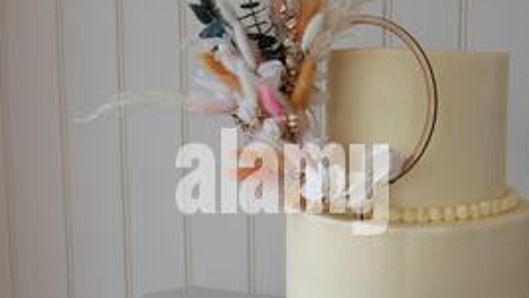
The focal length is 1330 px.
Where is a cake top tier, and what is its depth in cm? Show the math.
Pixel: (401, 117)
Edge pixels: (330, 70), (504, 160)
Size in the image = sqrt((504 - 330)^2 + (160 - 70)^2) = 196 px
Actual size ≈ 17.8 cm
Distance = focal length * actual size / size in the image = 1330 * 17.8 / 196 = 120.8 cm
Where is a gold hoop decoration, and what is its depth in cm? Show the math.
Pixel: (427, 83)
Edge pixels: (389, 18), (425, 152)
Size in the image = sqrt((425 - 389)^2 + (152 - 18)^2) = 139 px
Actual size ≈ 12.2 cm
Distance = focal length * actual size / size in the image = 1330 * 12.2 / 139 = 116.7 cm
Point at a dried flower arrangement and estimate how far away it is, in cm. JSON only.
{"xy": [285, 36], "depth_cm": 118.3}
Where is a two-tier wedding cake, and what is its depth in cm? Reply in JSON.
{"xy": [429, 235], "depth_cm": 117.6}
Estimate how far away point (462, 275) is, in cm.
118.6
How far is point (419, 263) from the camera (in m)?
1.181
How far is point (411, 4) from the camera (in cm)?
154.4
